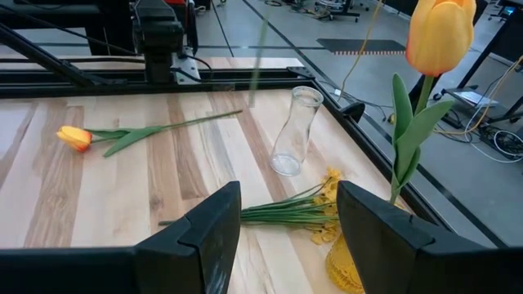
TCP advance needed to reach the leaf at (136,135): 33.9 centimeters
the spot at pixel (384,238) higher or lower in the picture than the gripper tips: lower
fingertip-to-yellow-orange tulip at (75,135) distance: 41.9 centimeters
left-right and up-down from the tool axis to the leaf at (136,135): left: 23.5 centimeters, then down: 8.4 centimeters
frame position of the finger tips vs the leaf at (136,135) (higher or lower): lower
